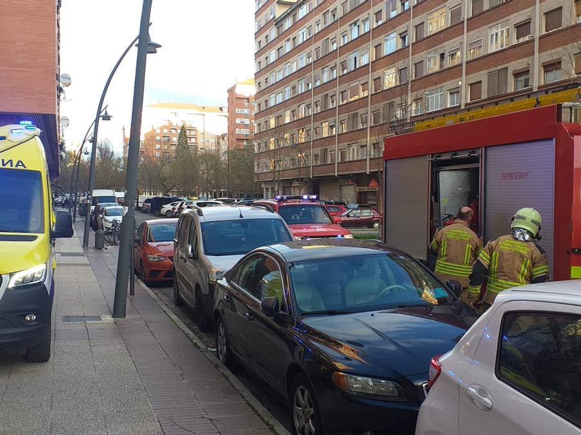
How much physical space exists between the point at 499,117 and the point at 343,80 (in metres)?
45.5

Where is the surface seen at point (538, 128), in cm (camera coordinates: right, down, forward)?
(320, -115, 764)

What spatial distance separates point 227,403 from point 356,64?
4789cm

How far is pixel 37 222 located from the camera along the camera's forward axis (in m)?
6.81

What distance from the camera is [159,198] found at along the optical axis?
57388mm

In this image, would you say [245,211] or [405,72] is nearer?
[245,211]

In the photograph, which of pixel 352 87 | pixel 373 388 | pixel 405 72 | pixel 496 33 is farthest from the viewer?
pixel 352 87

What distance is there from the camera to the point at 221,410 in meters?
5.19

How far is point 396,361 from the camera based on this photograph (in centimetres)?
408

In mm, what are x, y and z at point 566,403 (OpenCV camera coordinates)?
(1021, 690, 2188)

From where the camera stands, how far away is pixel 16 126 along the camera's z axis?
7389 millimetres

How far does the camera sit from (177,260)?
10575 mm

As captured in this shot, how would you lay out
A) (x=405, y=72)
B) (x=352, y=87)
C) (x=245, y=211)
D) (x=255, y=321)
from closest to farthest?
(x=255, y=321) < (x=245, y=211) < (x=405, y=72) < (x=352, y=87)

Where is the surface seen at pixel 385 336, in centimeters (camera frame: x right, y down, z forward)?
(71, 88, 442)

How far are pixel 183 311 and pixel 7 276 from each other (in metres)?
4.69

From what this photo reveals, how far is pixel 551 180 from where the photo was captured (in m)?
7.32

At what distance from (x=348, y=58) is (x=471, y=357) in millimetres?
51595

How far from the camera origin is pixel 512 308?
2609 millimetres

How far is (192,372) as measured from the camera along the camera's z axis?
637 centimetres

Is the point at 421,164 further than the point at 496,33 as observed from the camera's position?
No

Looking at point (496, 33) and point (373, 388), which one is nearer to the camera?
point (373, 388)

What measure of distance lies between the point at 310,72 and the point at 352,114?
36.9 ft

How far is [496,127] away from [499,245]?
353 cm
